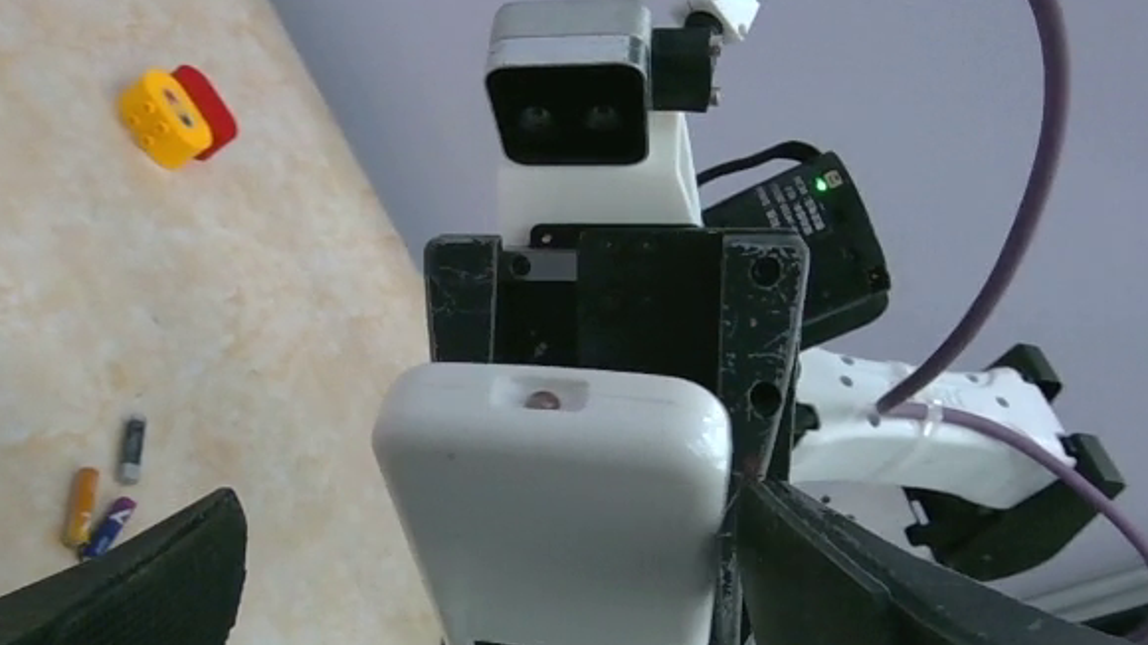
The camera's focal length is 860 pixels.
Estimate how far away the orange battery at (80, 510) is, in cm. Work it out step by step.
Real size ≈ 4.4 cm
Edge pixels: (74, 549), (87, 467)
Size in the image = √((87 − 74)² + (549 − 467)²) = 83 px
Distance = focal length × real size ÷ size in the image = 860 × 4.4 ÷ 83 = 45.6 cm
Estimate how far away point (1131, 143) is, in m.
0.708
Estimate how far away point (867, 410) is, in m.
0.400
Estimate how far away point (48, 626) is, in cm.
8.5
